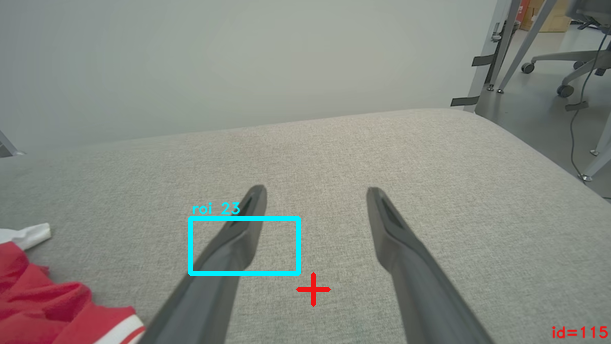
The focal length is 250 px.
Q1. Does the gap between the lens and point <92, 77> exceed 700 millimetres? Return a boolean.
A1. False

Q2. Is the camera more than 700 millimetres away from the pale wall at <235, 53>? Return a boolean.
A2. False

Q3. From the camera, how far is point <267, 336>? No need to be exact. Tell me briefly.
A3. It's roughly 151 millimetres from the lens.

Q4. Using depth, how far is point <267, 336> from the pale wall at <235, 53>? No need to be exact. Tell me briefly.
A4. roughly 460 millimetres

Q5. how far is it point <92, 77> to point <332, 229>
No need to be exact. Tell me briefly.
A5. Around 573 millimetres, point to point.

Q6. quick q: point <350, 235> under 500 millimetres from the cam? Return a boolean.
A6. True

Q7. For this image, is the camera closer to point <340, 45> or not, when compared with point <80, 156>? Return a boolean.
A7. False

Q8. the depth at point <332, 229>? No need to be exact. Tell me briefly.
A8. About 206 millimetres from the camera.

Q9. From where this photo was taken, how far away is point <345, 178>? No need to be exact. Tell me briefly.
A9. Its depth is about 255 millimetres.

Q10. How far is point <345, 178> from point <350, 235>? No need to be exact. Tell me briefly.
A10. 70 millimetres or so.

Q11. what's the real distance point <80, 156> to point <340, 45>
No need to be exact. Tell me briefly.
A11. 441 millimetres or so.

